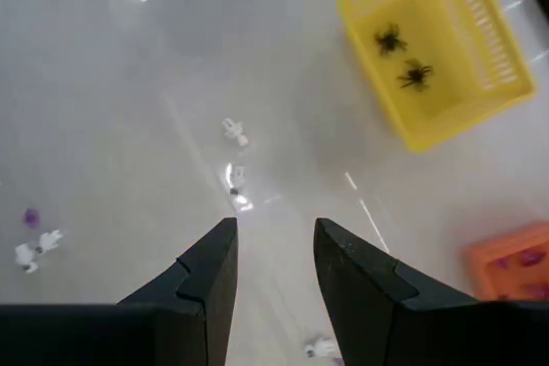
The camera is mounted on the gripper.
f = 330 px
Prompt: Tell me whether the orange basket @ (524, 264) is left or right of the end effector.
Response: right

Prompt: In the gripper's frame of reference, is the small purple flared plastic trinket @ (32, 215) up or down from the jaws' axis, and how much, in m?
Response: 0.119 down

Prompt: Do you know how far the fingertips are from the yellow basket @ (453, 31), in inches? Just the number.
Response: 12.6

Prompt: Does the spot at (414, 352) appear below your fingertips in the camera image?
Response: yes

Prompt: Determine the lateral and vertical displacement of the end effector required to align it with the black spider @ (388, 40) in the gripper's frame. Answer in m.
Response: 0.124 to the right / 0.073 up

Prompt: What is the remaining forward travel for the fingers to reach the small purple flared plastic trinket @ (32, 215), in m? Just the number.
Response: 0.255

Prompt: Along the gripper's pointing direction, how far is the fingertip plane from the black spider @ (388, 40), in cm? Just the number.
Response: 25.9

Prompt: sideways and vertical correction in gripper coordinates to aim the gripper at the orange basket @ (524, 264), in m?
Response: 0.263 to the right / 0.139 down

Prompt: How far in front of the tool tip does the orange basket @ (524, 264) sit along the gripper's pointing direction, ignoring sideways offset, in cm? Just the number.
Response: 18.4

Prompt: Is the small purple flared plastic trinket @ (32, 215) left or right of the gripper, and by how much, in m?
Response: 0.273 to the left

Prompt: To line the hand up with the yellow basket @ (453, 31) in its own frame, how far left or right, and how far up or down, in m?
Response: 0.182 to the right / 0.081 up

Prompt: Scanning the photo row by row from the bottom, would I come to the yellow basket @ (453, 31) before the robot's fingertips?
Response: no

